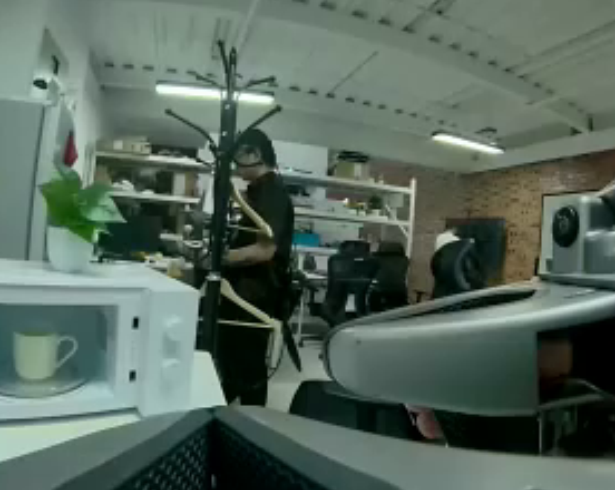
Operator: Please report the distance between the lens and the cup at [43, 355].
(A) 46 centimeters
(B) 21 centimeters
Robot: A
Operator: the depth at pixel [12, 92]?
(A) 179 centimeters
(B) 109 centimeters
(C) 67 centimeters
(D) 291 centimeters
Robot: B
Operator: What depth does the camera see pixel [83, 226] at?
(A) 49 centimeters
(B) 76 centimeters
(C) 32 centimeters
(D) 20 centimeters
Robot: A
